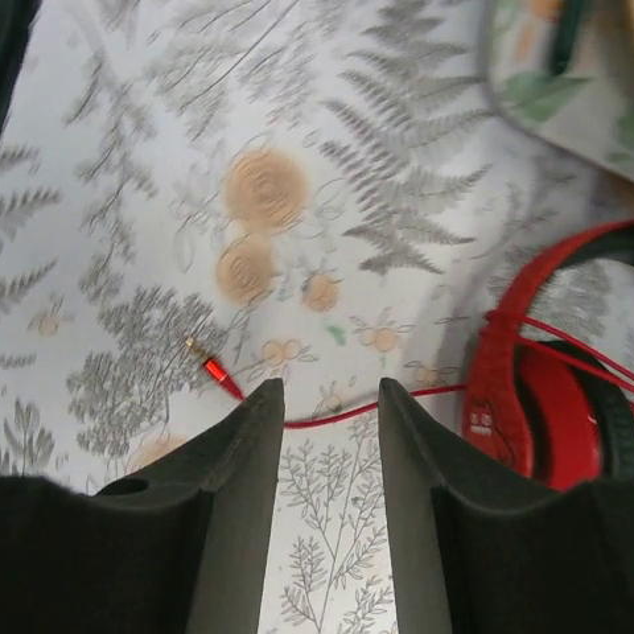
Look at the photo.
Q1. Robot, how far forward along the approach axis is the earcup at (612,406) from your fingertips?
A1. 47 mm in the pointing direction.

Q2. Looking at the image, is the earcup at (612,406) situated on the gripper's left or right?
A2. Right!

